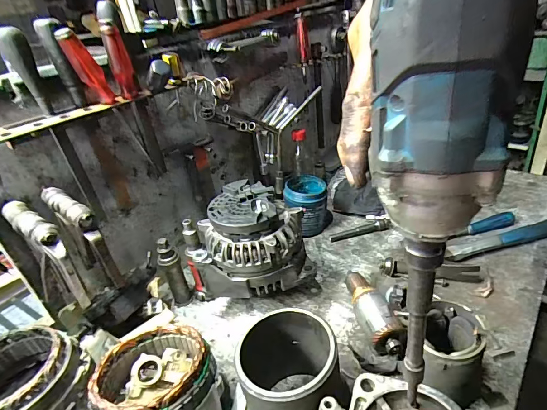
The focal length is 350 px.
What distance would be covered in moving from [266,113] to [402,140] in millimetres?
613

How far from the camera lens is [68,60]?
45.8 centimetres

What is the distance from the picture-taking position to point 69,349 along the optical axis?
0.463 m

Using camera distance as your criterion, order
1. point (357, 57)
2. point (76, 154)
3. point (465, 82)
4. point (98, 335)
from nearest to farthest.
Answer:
point (465, 82) < point (357, 57) < point (76, 154) < point (98, 335)

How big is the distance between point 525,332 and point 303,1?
29.94 inches

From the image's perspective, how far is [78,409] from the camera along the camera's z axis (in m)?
0.455

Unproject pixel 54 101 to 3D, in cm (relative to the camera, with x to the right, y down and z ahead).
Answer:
(-27.7, -13.2, 47.9)

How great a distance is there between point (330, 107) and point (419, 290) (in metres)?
0.814

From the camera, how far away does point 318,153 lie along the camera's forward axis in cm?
96.2

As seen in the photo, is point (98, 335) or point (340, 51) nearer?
point (98, 335)

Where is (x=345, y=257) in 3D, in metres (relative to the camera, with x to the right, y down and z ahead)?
(0.142, 0.104, 0.679)

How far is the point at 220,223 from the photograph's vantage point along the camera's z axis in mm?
517

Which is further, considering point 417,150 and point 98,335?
point 98,335

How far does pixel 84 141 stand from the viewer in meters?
0.522

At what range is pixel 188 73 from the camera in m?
0.608

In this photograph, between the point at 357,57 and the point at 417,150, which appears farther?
the point at 357,57

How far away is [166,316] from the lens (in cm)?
54.9

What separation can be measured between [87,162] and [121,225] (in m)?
0.118

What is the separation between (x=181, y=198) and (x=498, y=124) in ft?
1.958

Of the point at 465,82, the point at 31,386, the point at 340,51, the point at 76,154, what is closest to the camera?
the point at 465,82

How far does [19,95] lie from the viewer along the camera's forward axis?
18.02 inches

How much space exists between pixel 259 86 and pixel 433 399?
624mm

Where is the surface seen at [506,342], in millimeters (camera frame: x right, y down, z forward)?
(333, 197, 472)
